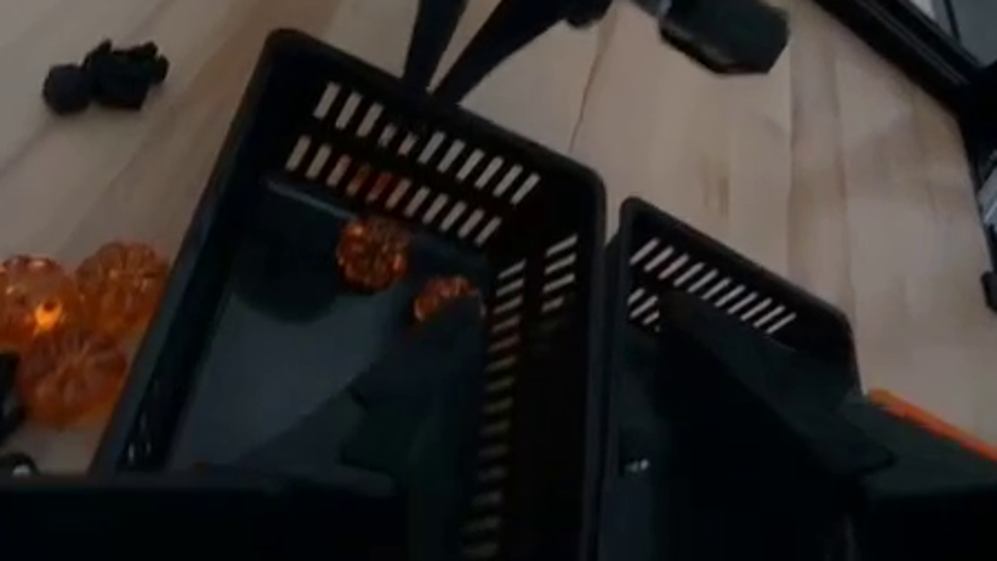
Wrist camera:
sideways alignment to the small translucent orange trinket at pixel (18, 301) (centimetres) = 13 left
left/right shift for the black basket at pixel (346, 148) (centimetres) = 6 left
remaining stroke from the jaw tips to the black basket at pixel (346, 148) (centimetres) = 13
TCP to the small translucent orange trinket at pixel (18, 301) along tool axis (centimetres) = 6
